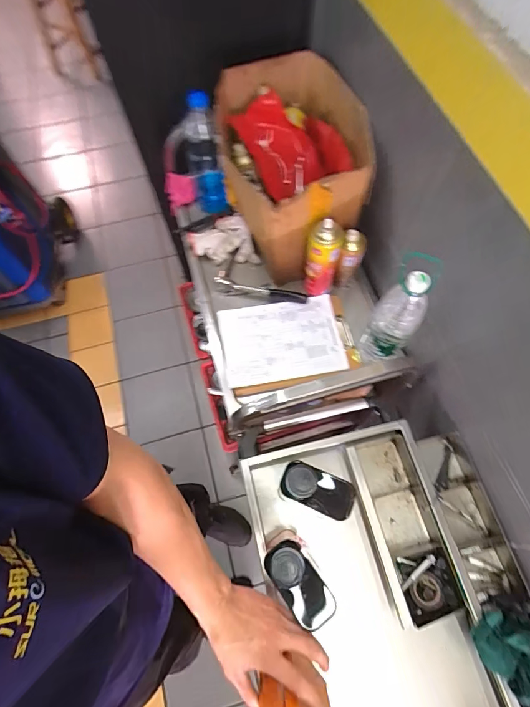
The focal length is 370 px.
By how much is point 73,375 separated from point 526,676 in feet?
2.60

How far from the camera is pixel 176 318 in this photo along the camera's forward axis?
1767 mm

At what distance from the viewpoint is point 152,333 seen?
176.8 centimetres

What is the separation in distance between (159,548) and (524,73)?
2.476 feet

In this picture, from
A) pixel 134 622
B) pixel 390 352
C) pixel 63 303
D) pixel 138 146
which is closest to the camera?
pixel 134 622

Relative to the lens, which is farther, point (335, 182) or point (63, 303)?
point (63, 303)

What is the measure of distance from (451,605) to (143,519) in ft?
1.88

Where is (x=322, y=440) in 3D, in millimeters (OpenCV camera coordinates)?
(117, 177, 751)

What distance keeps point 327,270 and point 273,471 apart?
1.921 ft

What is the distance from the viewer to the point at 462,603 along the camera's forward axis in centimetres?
63.9

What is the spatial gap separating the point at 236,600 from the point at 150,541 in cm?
17.8

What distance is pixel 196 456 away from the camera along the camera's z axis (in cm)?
157.2

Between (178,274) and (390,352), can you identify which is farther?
(178,274)

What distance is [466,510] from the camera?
0.74 meters

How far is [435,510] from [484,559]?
0.14m

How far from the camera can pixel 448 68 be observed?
0.54 m

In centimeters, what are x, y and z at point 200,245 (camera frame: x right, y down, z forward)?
(-18.1, -30.1, 103.2)

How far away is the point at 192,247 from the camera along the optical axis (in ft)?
3.41

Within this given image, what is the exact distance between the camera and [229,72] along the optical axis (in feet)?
2.79

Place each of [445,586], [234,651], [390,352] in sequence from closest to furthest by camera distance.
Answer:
1. [234,651]
2. [445,586]
3. [390,352]

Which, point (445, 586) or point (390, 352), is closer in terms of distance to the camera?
point (445, 586)

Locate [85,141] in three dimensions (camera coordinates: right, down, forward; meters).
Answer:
(-1.157, -1.366, 2.379)

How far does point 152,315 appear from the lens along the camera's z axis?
5.920 feet
